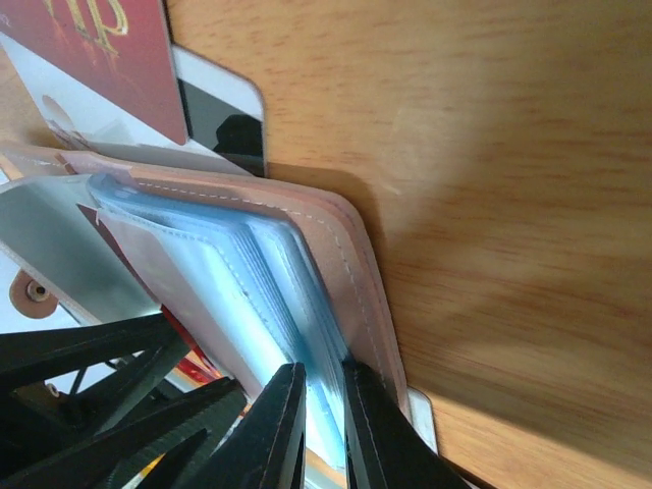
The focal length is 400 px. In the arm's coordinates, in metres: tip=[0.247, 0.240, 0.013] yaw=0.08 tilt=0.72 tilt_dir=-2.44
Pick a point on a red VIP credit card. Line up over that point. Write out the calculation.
Red VIP credit card: pixel (109, 43)
Where the gripper would land: (325, 383)
Error right in the image ~ -0.050 m
Error up in the image ~ 0.065 m
Image right, in the arm's axes = (cos(yaw), sin(yaw)) = (cos(0.08), sin(0.08)) = (0.997, 0.080)
Image up, in the arm's axes = (-sin(yaw), cos(yaw)) = (-0.080, 0.997)
Move = error right * image right + error up * image up = -0.050 * (0.997, 0.080) + 0.065 * (-0.080, 0.997) = (-0.055, 0.061) m
Target = tip + move = (0.247, 0.240) + (-0.055, 0.061) = (0.192, 0.301) m
Distance to move = sqrt((-0.055)**2 + 0.061**2) = 0.082 m
Lined up to begin with (within 0.02 m)? 0.082 >= 0.02, so no
